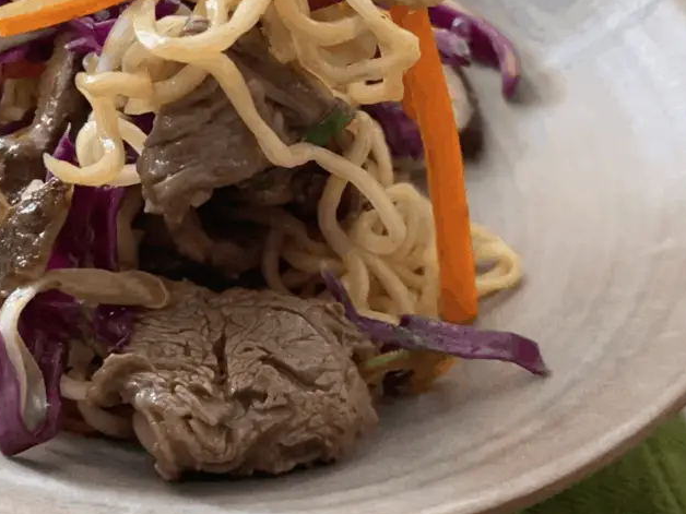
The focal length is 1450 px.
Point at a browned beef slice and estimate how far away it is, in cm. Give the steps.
Location: (241, 382)
Edges: (93, 378), (368, 391)
Apparent span = √((368 − 93)² + (391 − 378)²) = 275 px
Physical span ≈ 4.8 cm
Distance = focal length × physical span ÷ apparent span = 1450 × 4.8 ÷ 275 = 25.3 cm
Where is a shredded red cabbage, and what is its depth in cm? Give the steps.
Location: (442, 336)
Edges: (327, 289), (547, 368)
Apparent span = √((547 − 327)² + (368 − 289)²) = 234 px
Physical span ≈ 4.4 cm
Distance = focal length × physical span ÷ apparent span = 1450 × 4.4 ÷ 234 = 27.3 cm
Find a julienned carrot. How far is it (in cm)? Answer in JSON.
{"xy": [427, 96], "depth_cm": 27.0}
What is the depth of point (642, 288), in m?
0.274
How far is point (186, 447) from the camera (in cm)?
24.2
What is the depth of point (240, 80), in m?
0.253
